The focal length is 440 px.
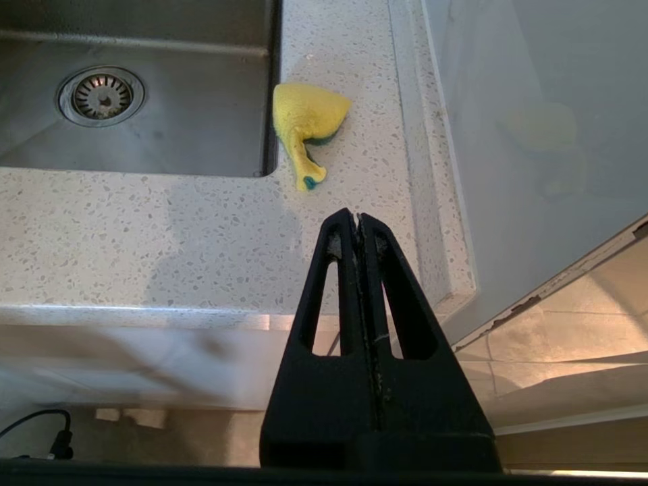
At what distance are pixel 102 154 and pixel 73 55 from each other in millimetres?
188

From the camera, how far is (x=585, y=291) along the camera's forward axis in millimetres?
190

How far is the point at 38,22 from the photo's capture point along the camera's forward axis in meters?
0.598

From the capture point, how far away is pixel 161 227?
0.303 meters

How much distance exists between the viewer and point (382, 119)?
1.107 feet

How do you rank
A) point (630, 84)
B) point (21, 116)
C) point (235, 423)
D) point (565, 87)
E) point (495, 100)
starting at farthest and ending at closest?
point (235, 423), point (21, 116), point (495, 100), point (565, 87), point (630, 84)

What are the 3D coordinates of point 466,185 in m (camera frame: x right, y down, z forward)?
(0.086, -0.035, 0.263)

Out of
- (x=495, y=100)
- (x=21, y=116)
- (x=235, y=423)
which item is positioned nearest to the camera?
(x=495, y=100)

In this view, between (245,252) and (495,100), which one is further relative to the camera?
(245,252)

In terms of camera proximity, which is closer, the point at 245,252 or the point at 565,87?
the point at 565,87

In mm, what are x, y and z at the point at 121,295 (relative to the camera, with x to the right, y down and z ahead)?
(-133, 34, 281)

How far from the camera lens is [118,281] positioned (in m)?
0.284

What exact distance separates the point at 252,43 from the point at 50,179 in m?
0.424

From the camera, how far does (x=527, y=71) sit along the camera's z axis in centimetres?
20.3

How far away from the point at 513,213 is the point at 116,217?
0.256 meters

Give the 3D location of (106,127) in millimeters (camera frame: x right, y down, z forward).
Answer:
(-295, -158, 579)

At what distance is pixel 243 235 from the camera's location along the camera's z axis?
30.6 centimetres

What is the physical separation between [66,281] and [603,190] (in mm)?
302

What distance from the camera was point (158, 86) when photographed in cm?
61.5

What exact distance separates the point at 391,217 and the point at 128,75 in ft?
1.666

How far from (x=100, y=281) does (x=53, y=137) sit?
38.8 cm

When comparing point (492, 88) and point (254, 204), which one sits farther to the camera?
point (254, 204)

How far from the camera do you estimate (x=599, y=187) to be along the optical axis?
0.534 feet
